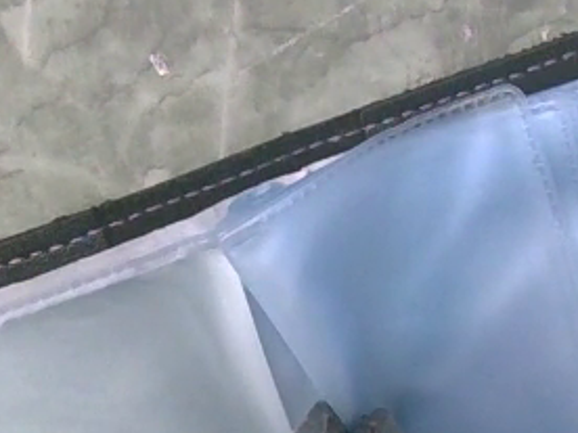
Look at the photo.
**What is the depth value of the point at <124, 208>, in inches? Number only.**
5.6

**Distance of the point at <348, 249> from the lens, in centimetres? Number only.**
13.9

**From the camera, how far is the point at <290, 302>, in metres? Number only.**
0.139

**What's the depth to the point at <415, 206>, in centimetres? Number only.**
13.9

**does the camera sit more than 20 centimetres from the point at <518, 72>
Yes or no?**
No.

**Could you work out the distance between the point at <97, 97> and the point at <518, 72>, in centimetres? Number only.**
6.4

